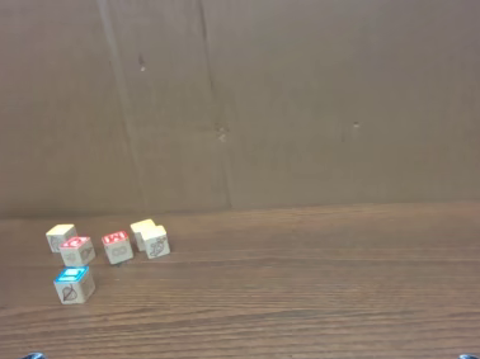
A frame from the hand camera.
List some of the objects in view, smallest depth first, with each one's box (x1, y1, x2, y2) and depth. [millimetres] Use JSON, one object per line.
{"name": "pale wooden cube", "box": [55, 266, 95, 304], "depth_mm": 454}
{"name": "pale wooden cube", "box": [60, 236, 95, 266], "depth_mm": 531}
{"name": "pale wooden cube", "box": [103, 231, 133, 264], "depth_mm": 532}
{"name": "pale wooden cube", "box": [141, 226, 170, 259], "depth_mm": 534}
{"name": "pale wooden cube", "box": [46, 225, 77, 252], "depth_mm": 574}

